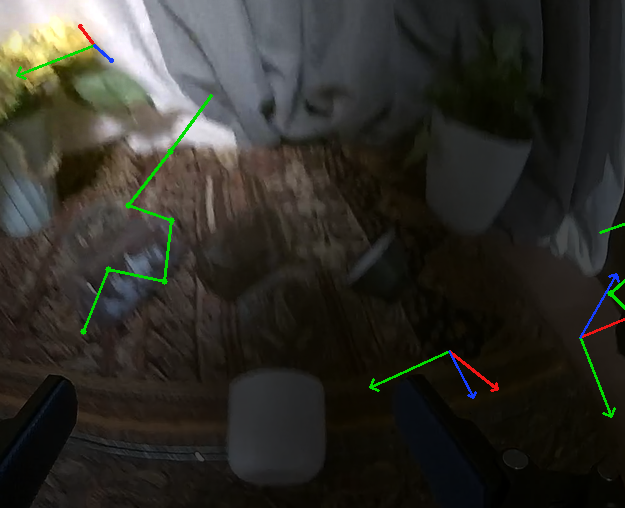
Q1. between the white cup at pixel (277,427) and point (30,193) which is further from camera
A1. point (30,193)

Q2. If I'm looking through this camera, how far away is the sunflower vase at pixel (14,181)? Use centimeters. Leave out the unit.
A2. 35.7

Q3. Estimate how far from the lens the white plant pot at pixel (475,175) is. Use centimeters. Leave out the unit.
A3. 44.4

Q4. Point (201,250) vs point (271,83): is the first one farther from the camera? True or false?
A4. false

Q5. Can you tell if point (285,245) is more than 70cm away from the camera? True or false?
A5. false

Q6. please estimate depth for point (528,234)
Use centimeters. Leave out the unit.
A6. 49.8

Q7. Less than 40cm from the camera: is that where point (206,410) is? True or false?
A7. true

